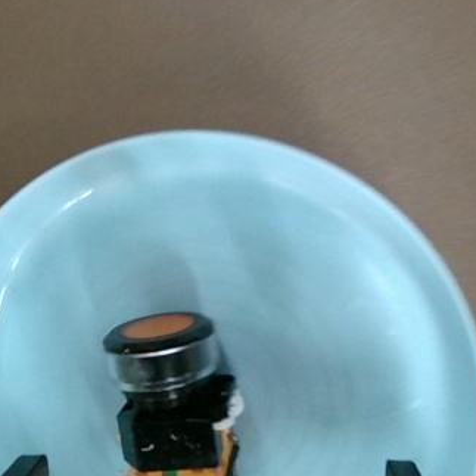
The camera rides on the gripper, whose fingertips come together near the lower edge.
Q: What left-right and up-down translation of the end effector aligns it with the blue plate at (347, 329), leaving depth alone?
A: Move 4.0 centimeters to the right and 3.5 centimeters up.
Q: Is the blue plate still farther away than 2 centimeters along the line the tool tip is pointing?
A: Yes
